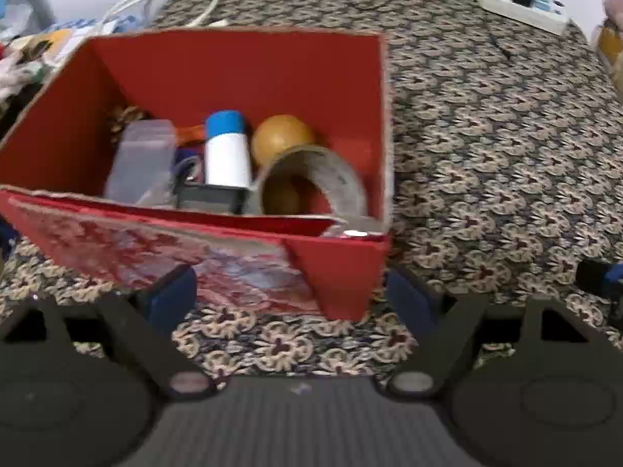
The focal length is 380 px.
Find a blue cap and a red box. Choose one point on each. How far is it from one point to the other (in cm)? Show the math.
Blue cap: pixel (229, 121), depth ~ 36.6 cm
Red box: pixel (48, 172), depth ~ 28.7 cm
Difference across the image ~ 16.6 cm
Depth difference = 36.6 - 28.7 = 7.9 cm
Distance = sqrt(difference across the image**2 + depth difference**2) = sqrt(16.6**2 + 7.9**2) = 18.4 cm
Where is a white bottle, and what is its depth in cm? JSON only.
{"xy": [227, 156], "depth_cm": 34.5}
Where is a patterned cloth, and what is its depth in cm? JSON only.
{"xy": [525, 174], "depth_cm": 35.0}
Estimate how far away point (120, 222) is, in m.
0.19
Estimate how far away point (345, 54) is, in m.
0.31
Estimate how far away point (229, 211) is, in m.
0.30
